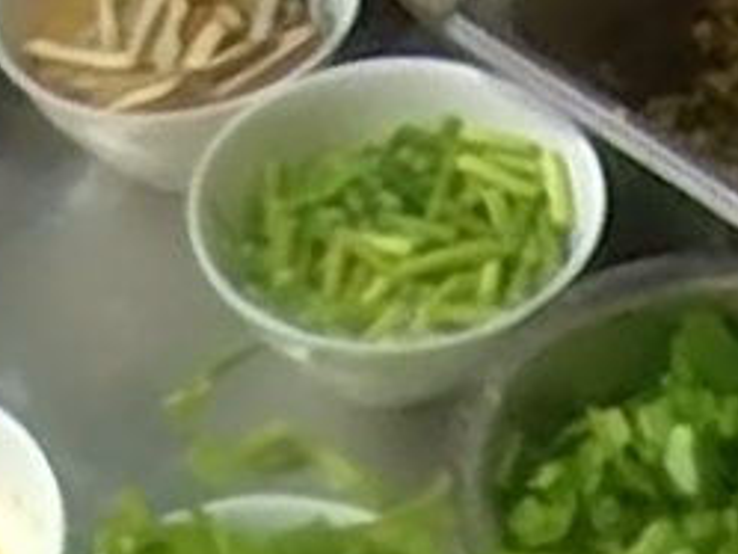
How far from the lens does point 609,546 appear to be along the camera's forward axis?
2.222 feet

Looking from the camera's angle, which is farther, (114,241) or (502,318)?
(114,241)

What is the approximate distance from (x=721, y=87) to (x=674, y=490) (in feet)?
0.681

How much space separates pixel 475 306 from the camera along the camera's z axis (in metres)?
0.749

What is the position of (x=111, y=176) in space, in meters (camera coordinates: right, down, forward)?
(-0.104, -0.041, 0.876)

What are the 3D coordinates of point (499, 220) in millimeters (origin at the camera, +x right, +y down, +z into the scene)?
(47, -20, 773)

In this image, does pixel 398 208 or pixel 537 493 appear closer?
pixel 537 493

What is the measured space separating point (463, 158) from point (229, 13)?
0.116m

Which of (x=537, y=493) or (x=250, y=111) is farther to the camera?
(x=250, y=111)

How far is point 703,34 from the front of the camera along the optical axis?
33.84 inches

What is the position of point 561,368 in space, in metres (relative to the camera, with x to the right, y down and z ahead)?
(0.065, 0.031, 0.734)

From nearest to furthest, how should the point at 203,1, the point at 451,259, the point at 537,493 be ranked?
the point at 537,493 < the point at 451,259 < the point at 203,1

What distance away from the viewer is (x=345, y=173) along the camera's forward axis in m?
0.794

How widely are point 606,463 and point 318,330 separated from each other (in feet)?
0.375

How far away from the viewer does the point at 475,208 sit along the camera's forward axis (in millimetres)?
778

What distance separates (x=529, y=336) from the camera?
0.731 metres

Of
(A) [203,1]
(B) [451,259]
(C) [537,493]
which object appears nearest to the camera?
(C) [537,493]

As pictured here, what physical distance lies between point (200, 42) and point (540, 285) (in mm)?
167

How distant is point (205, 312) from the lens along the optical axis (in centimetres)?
82.3

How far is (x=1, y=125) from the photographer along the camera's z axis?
0.896 m

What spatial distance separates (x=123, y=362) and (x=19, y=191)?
10.6 centimetres

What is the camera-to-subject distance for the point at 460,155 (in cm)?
79.5

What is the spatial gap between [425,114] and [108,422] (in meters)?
0.164
